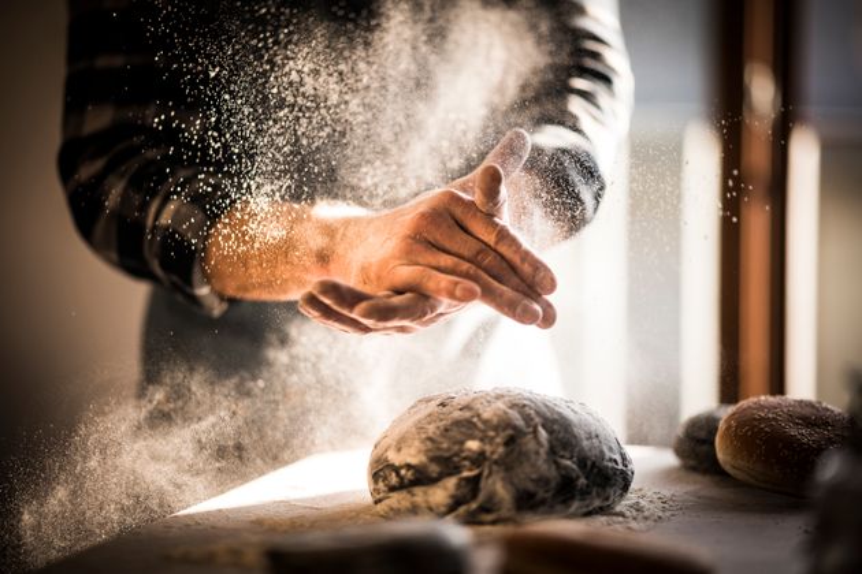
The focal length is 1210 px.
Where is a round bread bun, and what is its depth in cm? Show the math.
Position in the image: (779, 440)
Opposite edges: (716, 453), (850, 427)
Size in the image = sqrt((850 - 716)^2 + (453 - 427)^2) = 136 px
Actual size ≈ 12.1 cm
Depth = focal length * actual size / size in the image = 1210 * 12.1 / 136 = 107.7 cm
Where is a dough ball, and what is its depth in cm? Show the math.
Position in the image: (500, 457)
Opposite edges: (371, 457), (631, 462)
Size in the image = sqrt((631 - 371)^2 + (462 - 457)^2) = 260 px
Actual size ≈ 21.0 cm
Depth = focal length * actual size / size in the image = 1210 * 21.0 / 260 = 97.7 cm
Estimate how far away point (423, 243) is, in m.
1.09
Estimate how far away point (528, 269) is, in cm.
106.8
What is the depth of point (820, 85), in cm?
149.3
